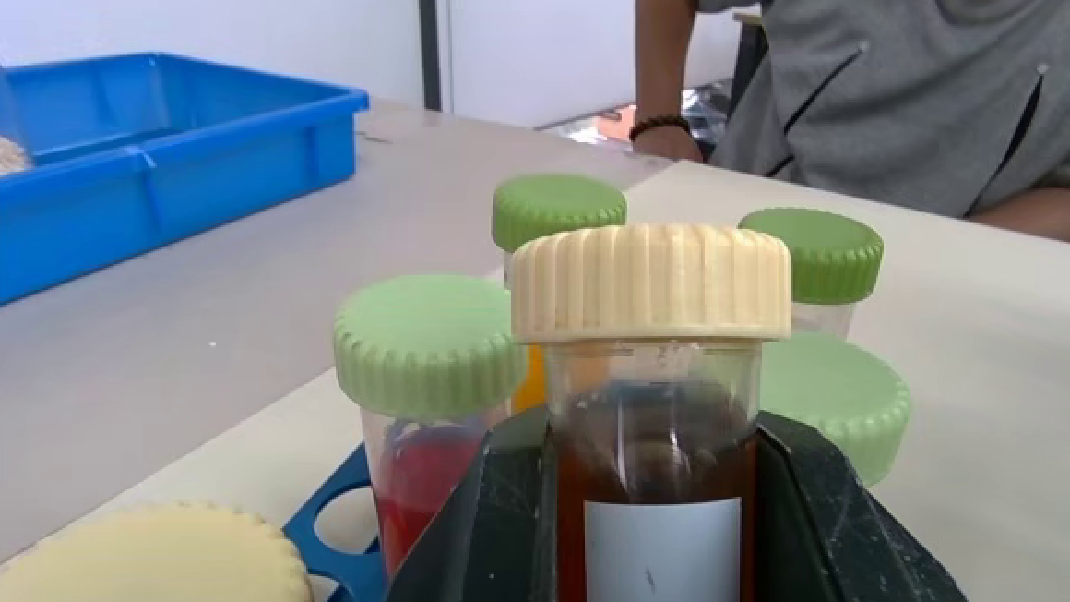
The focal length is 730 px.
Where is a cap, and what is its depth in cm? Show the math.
Location: (427, 351)
Edges: (334, 347), (515, 347)
Apparent span = 515 - 334 = 181 px
True span ≈ 3.2 cm
Depth = focal length × true span / apparent span = 730 × 3.2 / 181 = 12.9 cm
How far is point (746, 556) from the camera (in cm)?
8.1
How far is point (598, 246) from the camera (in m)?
0.07
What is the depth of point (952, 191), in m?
0.74
